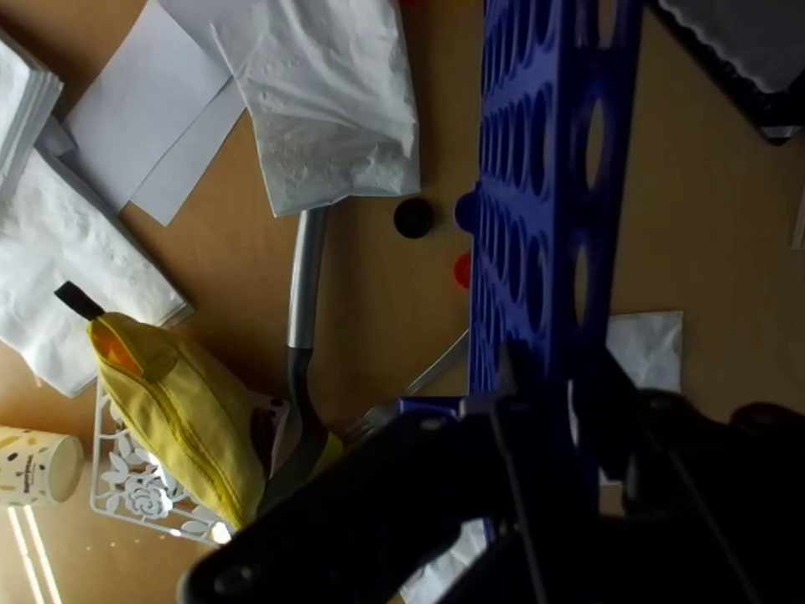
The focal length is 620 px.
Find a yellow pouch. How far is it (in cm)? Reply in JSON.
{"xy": [182, 415], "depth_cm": 48.1}
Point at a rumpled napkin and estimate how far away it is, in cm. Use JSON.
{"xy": [333, 118], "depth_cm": 45.3}
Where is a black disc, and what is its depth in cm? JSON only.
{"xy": [414, 219], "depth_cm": 47.3}
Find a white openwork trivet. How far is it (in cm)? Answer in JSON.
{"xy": [149, 499], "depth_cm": 57.3}
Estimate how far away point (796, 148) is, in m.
0.446
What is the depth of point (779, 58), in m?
0.390
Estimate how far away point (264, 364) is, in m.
0.534
